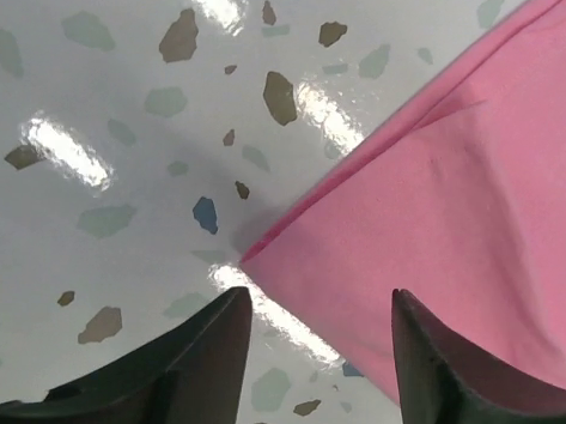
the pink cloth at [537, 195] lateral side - right
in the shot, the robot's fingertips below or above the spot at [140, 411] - above
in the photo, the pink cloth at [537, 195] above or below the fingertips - above
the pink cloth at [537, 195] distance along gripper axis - 0.08m
